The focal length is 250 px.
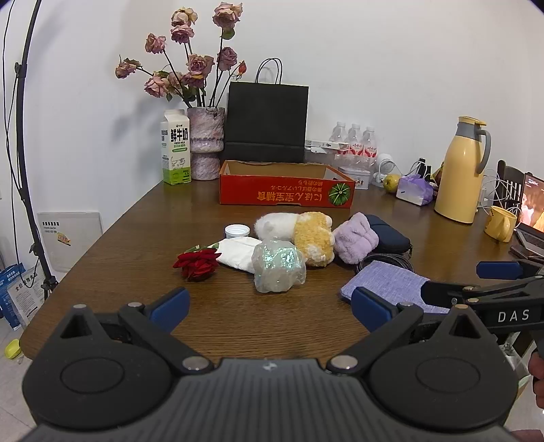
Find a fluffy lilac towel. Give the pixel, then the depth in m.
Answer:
[355,239], 0.339 m

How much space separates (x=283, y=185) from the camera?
1.896ft

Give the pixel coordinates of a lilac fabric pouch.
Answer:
(384, 285)

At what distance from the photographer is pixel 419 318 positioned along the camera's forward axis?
0.078m

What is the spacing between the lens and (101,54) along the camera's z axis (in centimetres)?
66.6

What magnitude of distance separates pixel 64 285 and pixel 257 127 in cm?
68.3

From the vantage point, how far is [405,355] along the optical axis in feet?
0.188

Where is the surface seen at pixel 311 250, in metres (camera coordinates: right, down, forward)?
(0.054, 0.030, 0.329)

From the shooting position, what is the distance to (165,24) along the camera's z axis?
0.661 metres

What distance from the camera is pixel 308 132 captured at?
2.903ft

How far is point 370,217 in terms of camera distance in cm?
47.4

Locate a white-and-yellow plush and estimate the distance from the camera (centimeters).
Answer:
(306,238), 33.9 centimeters

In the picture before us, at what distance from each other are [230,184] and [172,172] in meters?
0.279

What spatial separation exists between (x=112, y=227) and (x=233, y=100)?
52.8cm

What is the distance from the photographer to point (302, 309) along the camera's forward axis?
0.269 metres

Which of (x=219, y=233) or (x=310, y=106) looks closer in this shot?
(x=219, y=233)

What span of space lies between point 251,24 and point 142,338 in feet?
3.265

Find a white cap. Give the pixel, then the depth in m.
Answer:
(237, 231), 0.410 m

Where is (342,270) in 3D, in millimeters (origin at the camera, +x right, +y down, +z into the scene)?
(103, 61, 348)

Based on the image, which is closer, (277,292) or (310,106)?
(277,292)

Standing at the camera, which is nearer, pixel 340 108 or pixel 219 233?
pixel 219 233

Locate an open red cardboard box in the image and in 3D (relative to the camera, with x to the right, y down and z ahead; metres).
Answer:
(285, 194), at (0.035, -0.076, 0.588)

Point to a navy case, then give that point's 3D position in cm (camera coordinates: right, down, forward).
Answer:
(391, 235), at (21.1, 1.4, 40.8)
